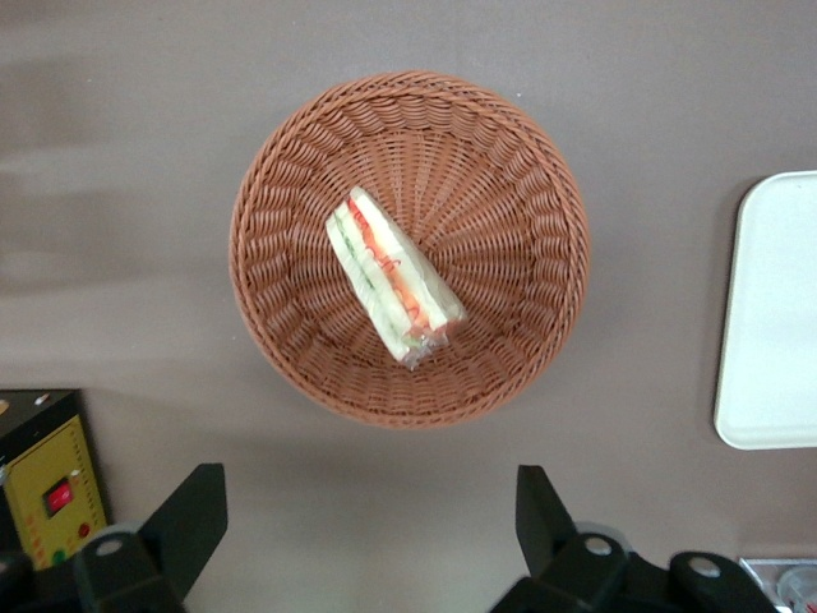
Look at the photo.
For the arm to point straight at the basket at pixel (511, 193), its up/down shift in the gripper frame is 11.0 cm up.
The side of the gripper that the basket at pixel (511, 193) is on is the right.
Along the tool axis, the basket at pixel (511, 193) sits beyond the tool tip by 28.0 cm.
